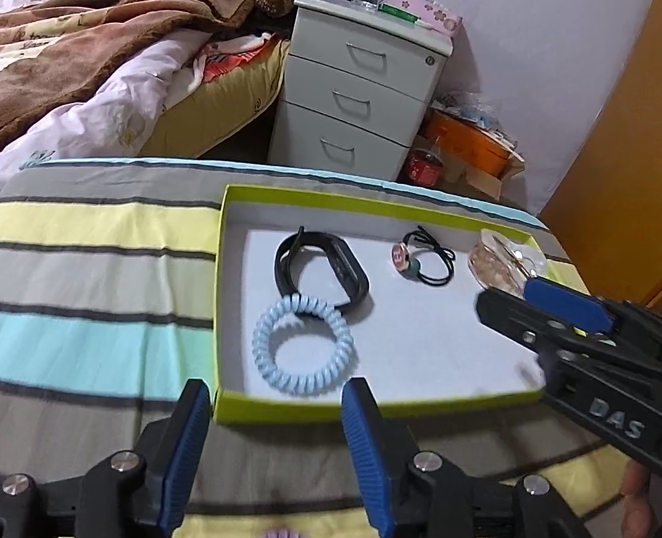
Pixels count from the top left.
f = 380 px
Question: Depth reading at the spot at x=599, y=262?
A. 87 cm
B. 41 cm
C. 19 cm
Answer: A

Question: Measure the straight-line distance from the spot at x=52, y=308 to the spot at x=410, y=23.
A. 190 cm
B. 111 cm
Answer: B

Question: is the spot at x=410, y=23 further away than 72 cm from cam
A. Yes
B. No
Answer: A

Question: how far is the spot at x=292, y=413 from the spot at x=140, y=482 in real life
A. 10 cm
B. 5 cm
C. 21 cm
D. 3 cm
Answer: A

Question: Which is closer to where the photo was taken from, the spot at x=498, y=157 or the spot at x=292, y=413?
A. the spot at x=498, y=157
B. the spot at x=292, y=413
Answer: B

Question: Can you see whether the spot at x=52, y=308 or the spot at x=140, y=482 is farther from the camera?
A. the spot at x=52, y=308
B. the spot at x=140, y=482
Answer: A

Question: Estimate the distance between the camera and the spot at x=319, y=141.
A. 40 cm
B. 64 cm
C. 104 cm
D. 168 cm
Answer: C

